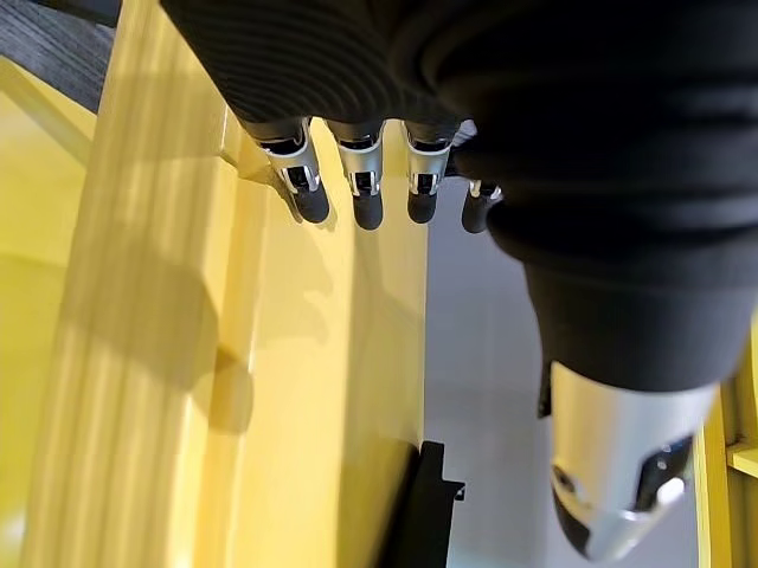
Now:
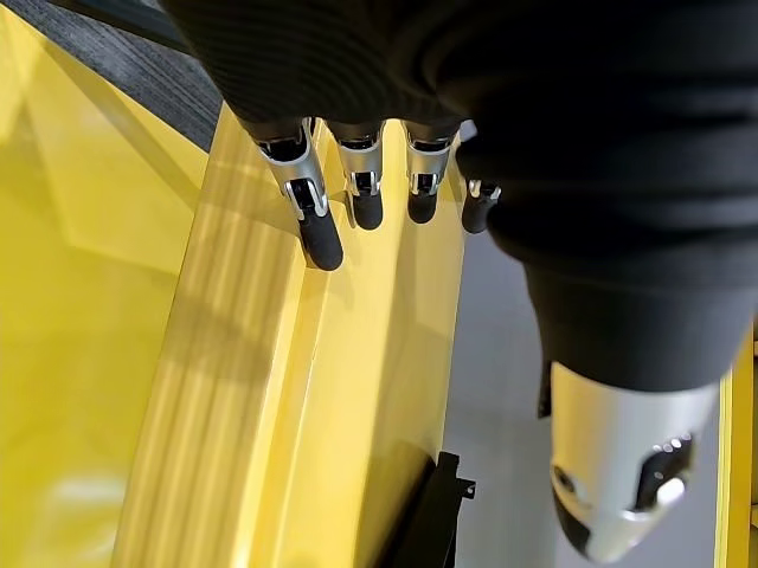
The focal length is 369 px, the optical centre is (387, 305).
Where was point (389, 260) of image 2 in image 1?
[341, 224]
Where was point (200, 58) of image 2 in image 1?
on the gripper
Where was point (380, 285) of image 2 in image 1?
[334, 252]
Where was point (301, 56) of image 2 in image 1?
on the gripper
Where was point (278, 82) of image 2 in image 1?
on the gripper
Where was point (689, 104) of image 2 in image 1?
on the gripper
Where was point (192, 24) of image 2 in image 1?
on the gripper
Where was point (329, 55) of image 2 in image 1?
on the gripper
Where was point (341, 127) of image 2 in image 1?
on the gripper
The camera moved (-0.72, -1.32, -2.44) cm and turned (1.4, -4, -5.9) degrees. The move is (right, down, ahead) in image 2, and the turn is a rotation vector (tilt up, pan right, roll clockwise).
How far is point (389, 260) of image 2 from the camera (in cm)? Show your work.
Match in image 1: (341, 224)
Lens distortion: small
Corrected for the turn = (341, 224) rotated by (-1.4, 4, 5.9) degrees = (375, 231)
Disparity in y = 231 − 260 = -29 px
Pixels from centre = 231 − 305 = -74 px
Depth = (focal length × move down − pixels from centre × move ahead) / disparity = (369 × (-1.32) − (-74) × (-2.44)) / (-29) = (-487.08 − 180.56) / (-29) = -667.64 / (-29) = 23.0 cm
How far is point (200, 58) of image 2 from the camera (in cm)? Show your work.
Match in image 1: it moves with the camera, so can't triangulate
Estimated depth ≈ 7.1 cm
